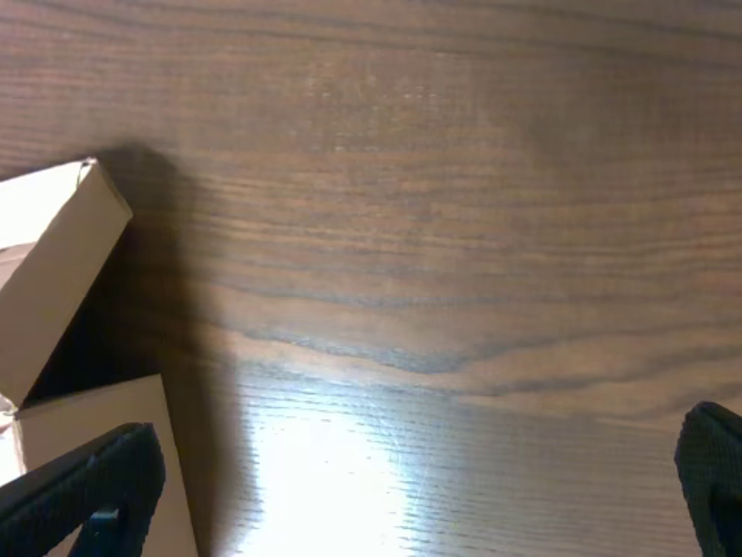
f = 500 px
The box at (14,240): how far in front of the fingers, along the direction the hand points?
219 mm
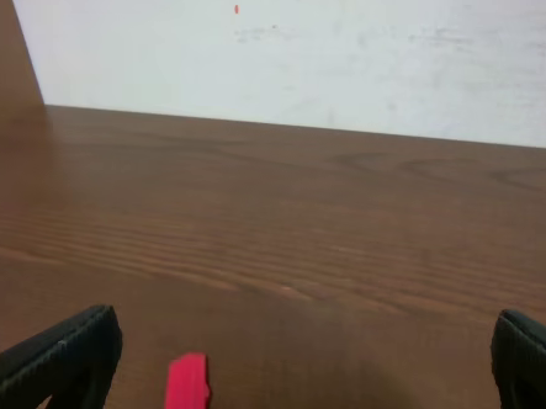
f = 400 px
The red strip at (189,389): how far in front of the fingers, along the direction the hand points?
96 mm
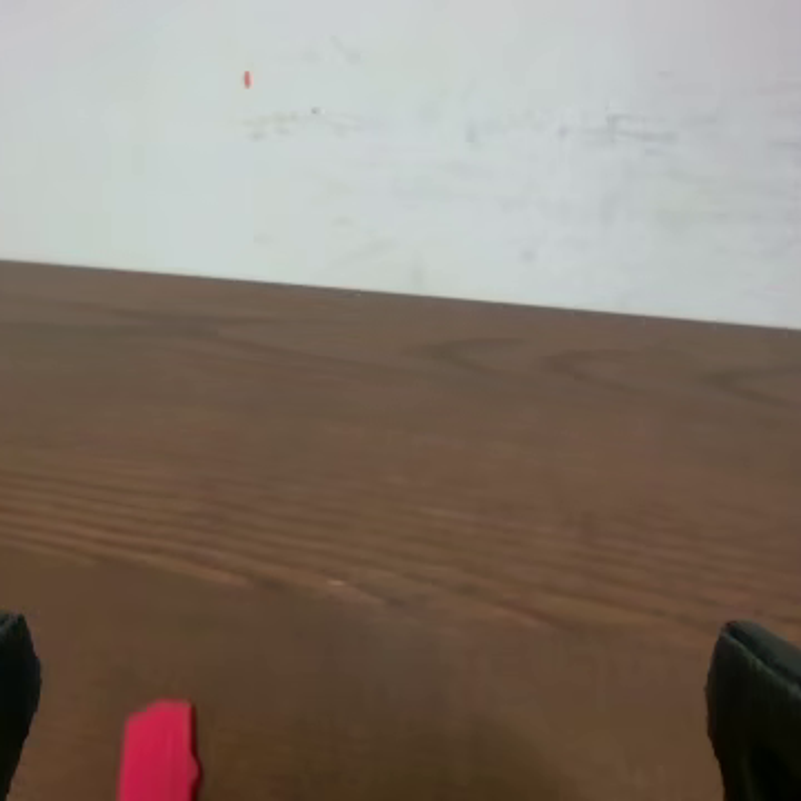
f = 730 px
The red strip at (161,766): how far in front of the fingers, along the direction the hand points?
96 mm
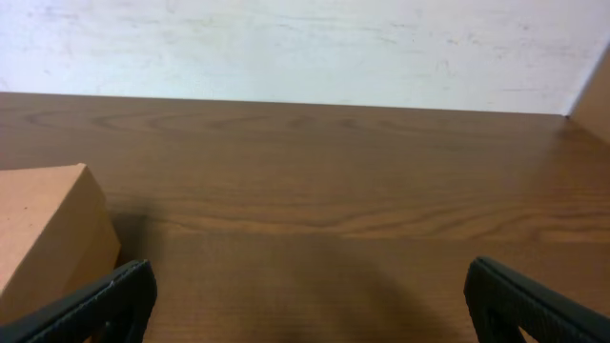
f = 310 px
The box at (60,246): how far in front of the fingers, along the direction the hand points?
92 mm
